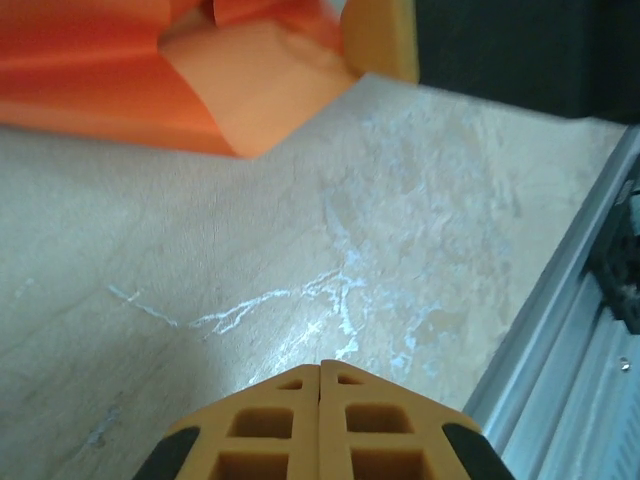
straight-line distance the surface at (x=54, y=137) to the surface at (x=233, y=100): 4.8 cm
range offset the surface at (x=352, y=79) behind the surface at (x=66, y=210): 2.0 cm
proximity winner the surface at (x=348, y=163) vs the surface at (x=155, y=155): the surface at (x=155, y=155)
range the surface at (x=66, y=210) to the surface at (x=157, y=323): 3.8 cm
the surface at (x=54, y=137) depth from viewpoint: 10.2 cm
